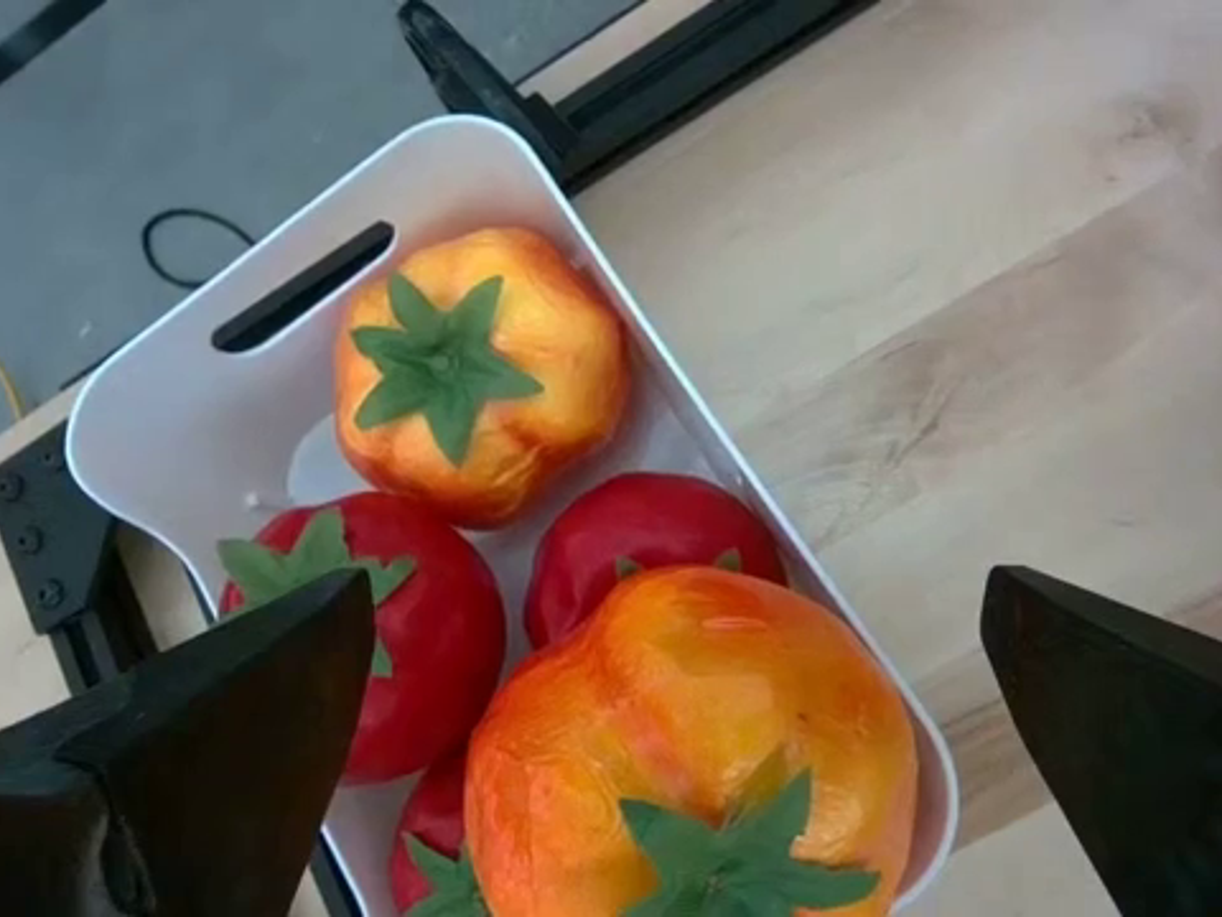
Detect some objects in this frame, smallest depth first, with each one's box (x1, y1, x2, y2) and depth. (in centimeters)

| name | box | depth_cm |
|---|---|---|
| orange tomato | [466, 568, 916, 917] | 12.9 |
| red tomato | [255, 492, 507, 785] | 18.6 |
| red tomato | [524, 471, 787, 650] | 18.7 |
| red tomato | [387, 751, 466, 914] | 19.3 |
| orange tomato | [336, 229, 629, 527] | 19.5 |
| white plastic bin | [69, 117, 957, 917] | 22.7 |

